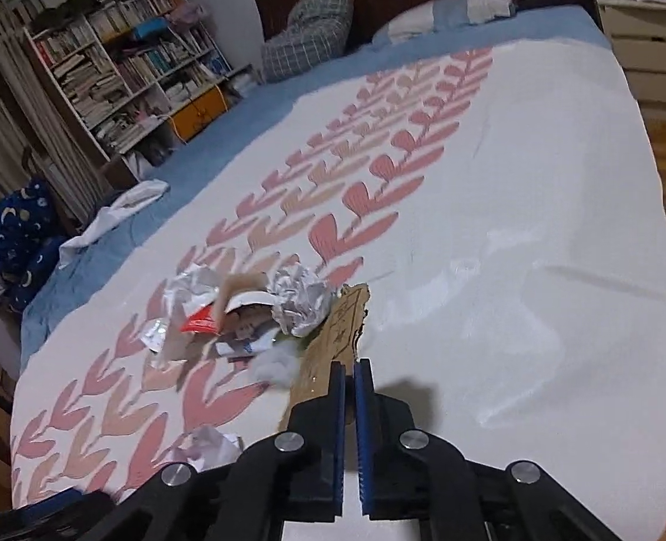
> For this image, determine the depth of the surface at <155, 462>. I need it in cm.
23.6
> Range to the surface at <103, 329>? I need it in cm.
51.0
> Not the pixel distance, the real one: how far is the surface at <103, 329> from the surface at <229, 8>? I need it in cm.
252.2
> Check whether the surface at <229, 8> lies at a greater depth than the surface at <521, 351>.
Yes.
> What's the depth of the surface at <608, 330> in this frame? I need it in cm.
16.4
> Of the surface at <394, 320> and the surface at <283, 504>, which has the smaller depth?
surface at <283, 504>
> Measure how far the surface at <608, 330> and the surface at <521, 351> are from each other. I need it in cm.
5.7
